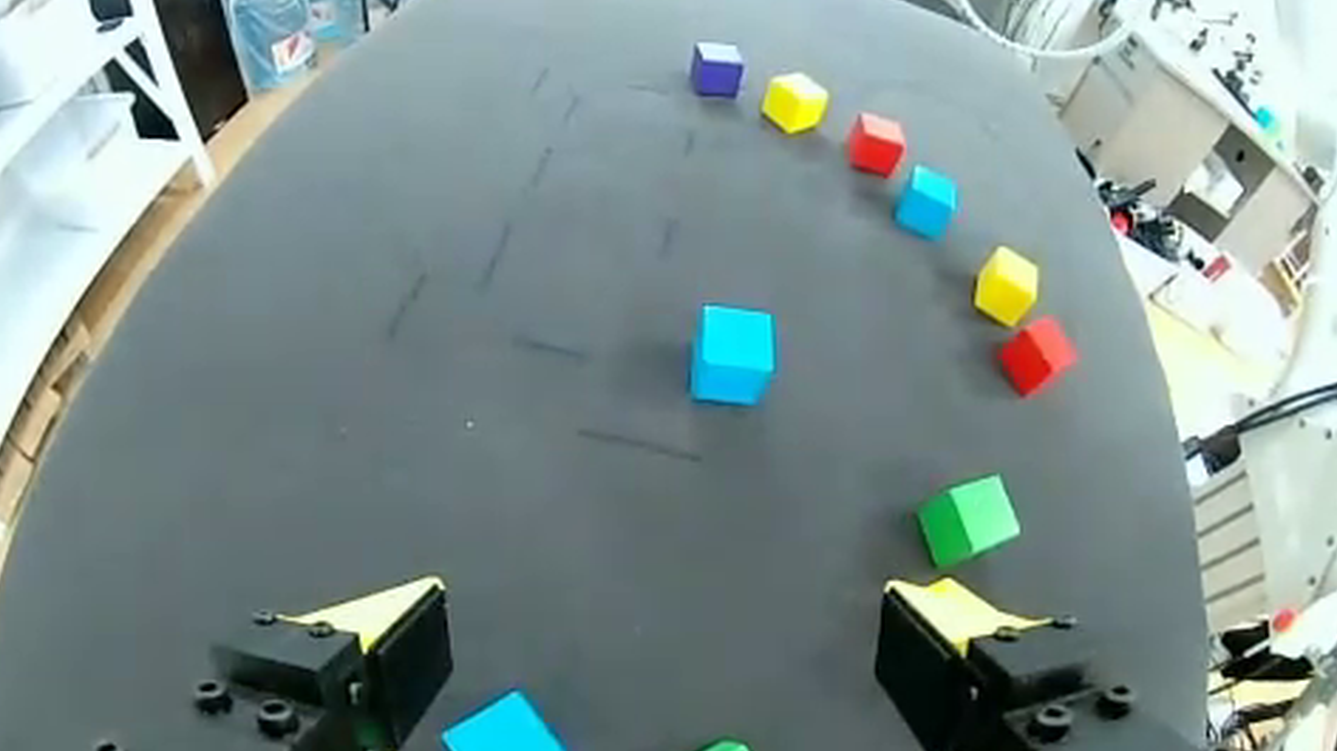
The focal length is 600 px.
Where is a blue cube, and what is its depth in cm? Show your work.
Location: (732, 358)
Opposite edges: (730, 400), (739, 310)
Size in the image = sqrt((739 - 730)**2 + (400 - 310)**2) = 90 px
Physical size ~ 3.9 cm
Depth = focal length * physical size / size in the image = 600 * 3.9 / 90 = 26.0 cm
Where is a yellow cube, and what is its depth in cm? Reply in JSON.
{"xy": [1009, 276], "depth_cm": 30.2}
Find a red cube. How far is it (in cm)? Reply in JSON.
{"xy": [876, 140], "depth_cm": 35.9}
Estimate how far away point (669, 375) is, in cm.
27.3
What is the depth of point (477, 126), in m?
0.35
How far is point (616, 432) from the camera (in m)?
0.25
